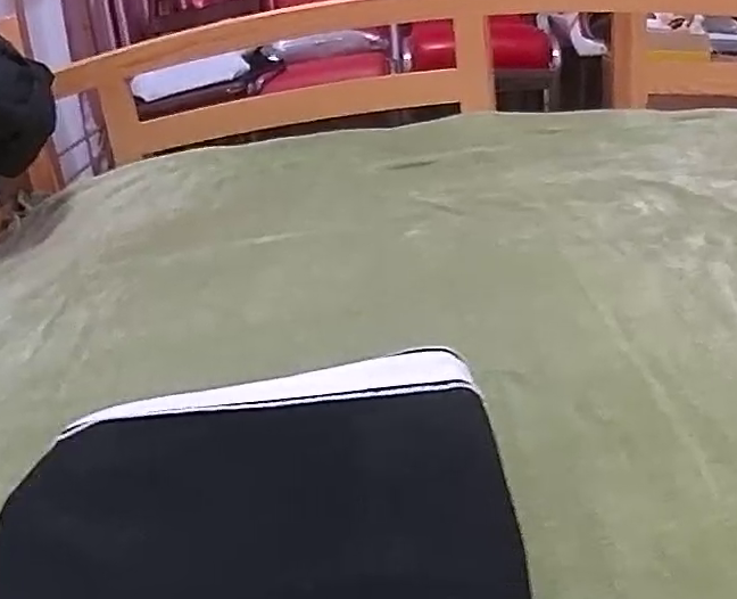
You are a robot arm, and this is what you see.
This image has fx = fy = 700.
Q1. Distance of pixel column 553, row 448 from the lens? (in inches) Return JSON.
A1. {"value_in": 17.9}

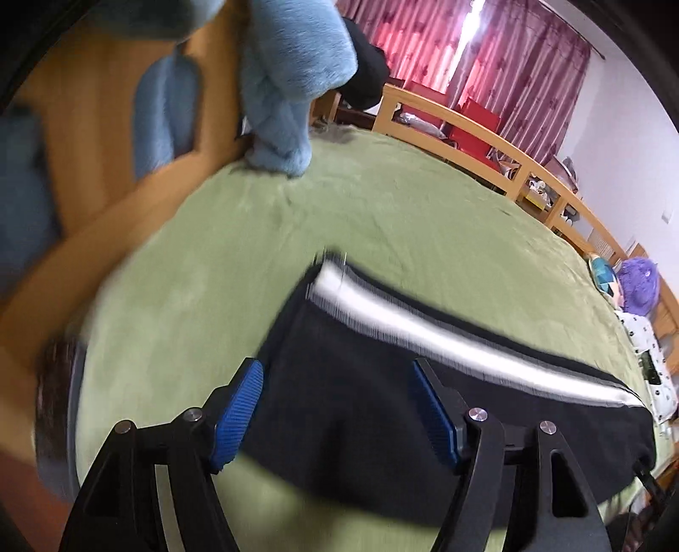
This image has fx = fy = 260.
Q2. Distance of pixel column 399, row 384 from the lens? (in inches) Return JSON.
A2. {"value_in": 8.3}

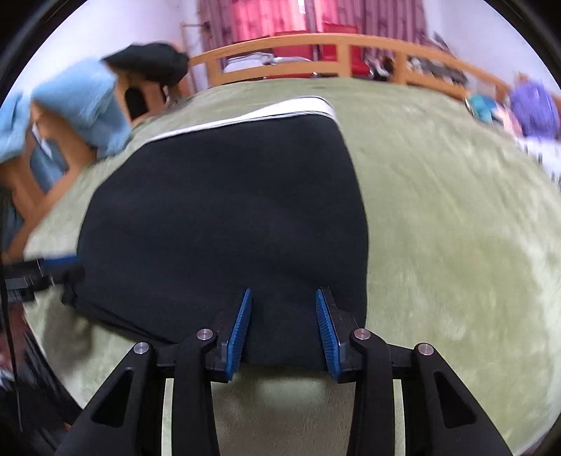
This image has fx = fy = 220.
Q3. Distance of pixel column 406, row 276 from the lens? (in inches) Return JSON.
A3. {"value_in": 6.1}

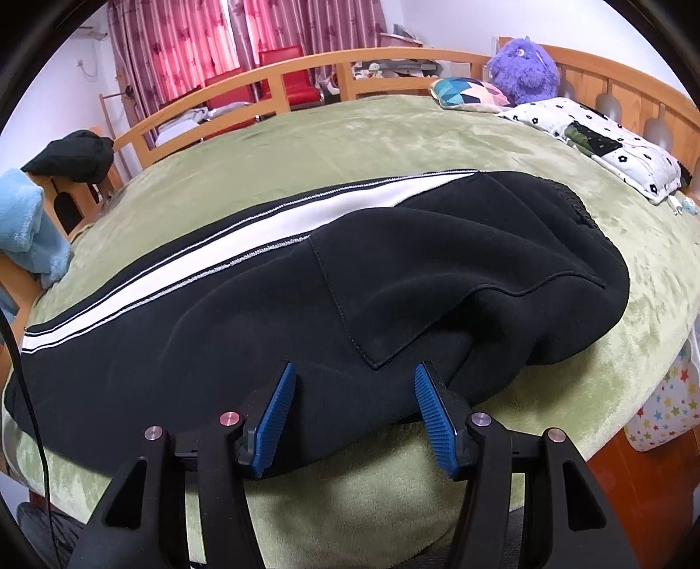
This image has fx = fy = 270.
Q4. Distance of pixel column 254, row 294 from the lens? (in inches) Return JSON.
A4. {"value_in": 6.4}

